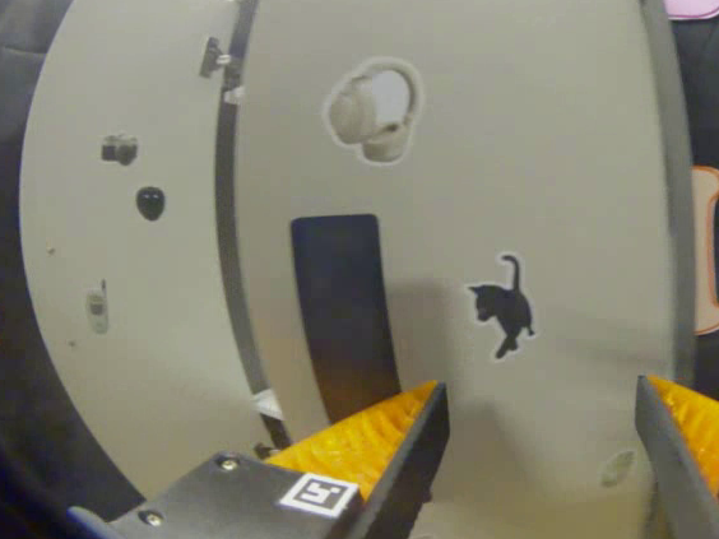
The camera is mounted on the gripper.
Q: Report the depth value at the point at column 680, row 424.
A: ~8.3 cm.
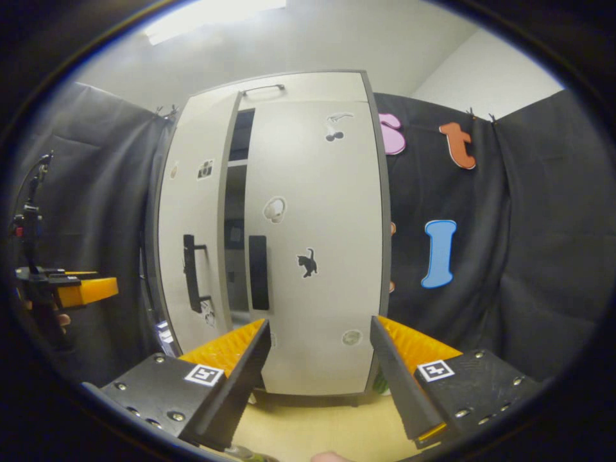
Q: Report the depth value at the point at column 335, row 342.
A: ~35.9 cm.
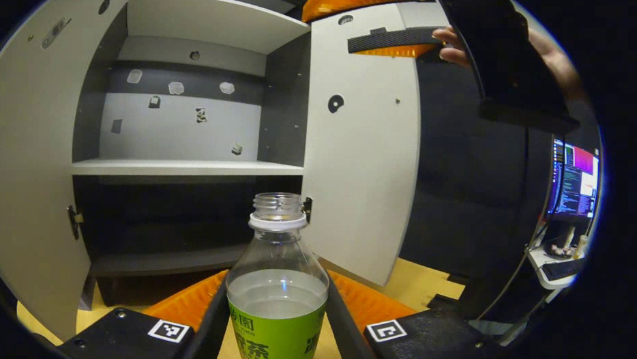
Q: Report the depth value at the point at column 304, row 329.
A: ~9.5 cm.
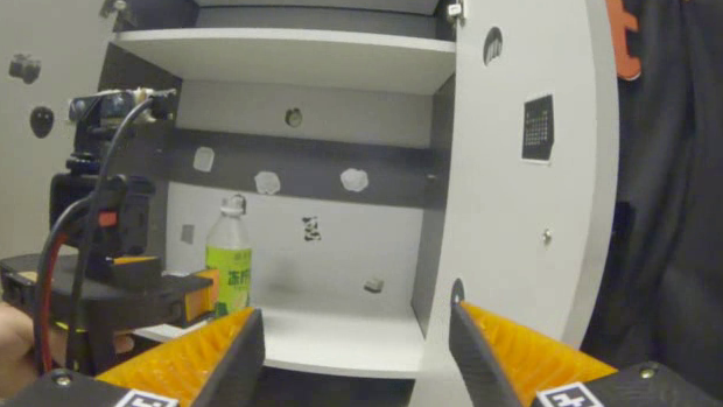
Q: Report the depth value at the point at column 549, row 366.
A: ~9.3 cm.
